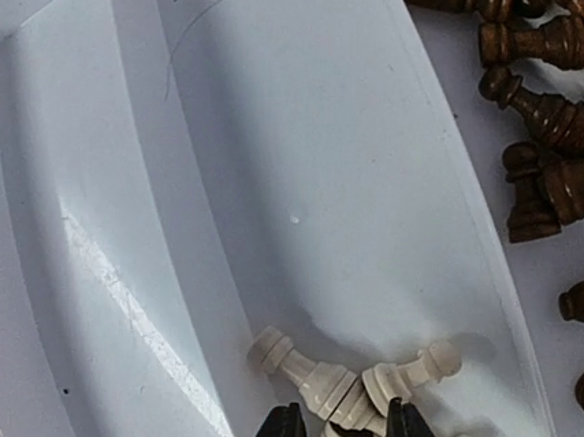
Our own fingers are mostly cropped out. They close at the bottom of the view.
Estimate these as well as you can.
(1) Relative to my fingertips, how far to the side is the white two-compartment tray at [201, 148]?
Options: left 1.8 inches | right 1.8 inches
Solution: left 1.8 inches
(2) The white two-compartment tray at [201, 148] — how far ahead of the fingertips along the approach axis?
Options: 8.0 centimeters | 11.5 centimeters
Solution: 8.0 centimeters
